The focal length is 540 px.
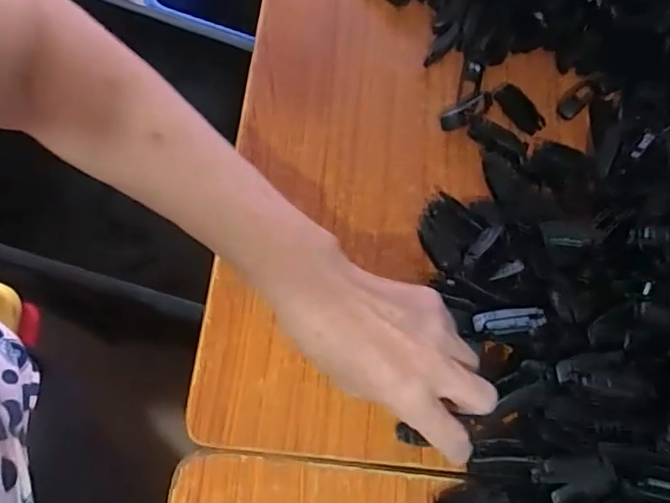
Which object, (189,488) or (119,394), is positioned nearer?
(189,488)

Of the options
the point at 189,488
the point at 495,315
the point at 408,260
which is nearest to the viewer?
the point at 189,488

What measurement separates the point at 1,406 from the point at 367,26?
0.425 metres

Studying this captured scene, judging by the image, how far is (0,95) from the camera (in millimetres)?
281

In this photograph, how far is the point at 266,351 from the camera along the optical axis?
37.2 cm

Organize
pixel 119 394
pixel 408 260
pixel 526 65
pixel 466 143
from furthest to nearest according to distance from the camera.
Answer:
pixel 119 394
pixel 526 65
pixel 466 143
pixel 408 260

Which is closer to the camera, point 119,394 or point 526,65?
point 526,65

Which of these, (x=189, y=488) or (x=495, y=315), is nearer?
(x=189, y=488)

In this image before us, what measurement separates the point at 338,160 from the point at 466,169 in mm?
109

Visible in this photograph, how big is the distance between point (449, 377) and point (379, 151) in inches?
8.18

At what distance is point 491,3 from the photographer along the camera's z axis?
0.488m

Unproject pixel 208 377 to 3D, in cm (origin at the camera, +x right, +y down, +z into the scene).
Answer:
(-8.4, 8.4, 35.8)

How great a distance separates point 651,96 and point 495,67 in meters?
0.161

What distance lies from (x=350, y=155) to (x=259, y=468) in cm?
24.4

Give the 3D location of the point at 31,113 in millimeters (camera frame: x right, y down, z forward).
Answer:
(-162, -74, 286)

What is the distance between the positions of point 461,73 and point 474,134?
6.1 cm

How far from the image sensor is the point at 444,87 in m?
0.472

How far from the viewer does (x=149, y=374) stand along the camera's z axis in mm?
883

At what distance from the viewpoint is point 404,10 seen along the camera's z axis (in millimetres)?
497

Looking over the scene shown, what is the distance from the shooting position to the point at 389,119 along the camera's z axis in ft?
1.478

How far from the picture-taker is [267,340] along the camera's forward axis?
1.229 feet

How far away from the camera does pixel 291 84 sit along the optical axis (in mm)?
452

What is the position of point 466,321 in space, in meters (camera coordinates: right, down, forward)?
(0.093, 0.049, 0.379)
